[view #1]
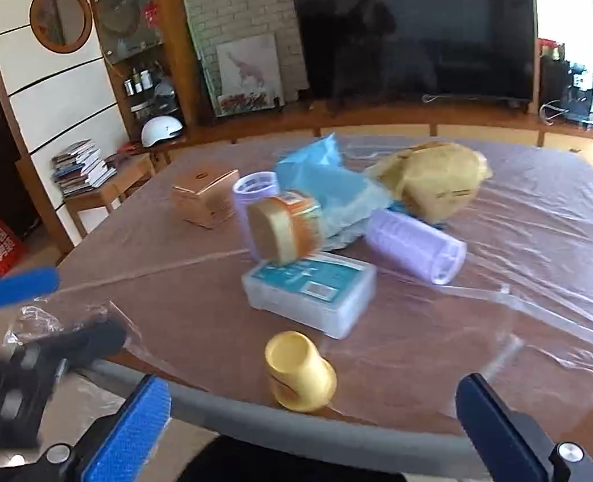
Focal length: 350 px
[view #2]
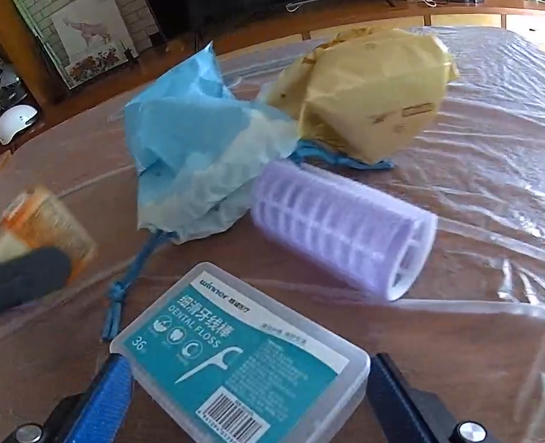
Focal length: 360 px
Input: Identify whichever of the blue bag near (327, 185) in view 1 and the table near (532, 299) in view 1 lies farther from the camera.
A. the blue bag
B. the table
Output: A
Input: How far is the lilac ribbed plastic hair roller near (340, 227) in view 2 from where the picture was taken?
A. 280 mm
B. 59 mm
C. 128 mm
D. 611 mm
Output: C
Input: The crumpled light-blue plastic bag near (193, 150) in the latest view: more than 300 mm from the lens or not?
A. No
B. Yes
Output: A
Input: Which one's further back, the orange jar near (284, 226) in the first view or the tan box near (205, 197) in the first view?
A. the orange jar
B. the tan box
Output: B
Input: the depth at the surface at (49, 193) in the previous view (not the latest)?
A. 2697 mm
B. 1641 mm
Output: B
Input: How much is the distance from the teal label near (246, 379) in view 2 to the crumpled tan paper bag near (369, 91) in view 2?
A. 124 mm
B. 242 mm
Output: A
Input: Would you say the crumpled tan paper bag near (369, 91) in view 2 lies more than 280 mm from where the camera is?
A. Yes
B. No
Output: B
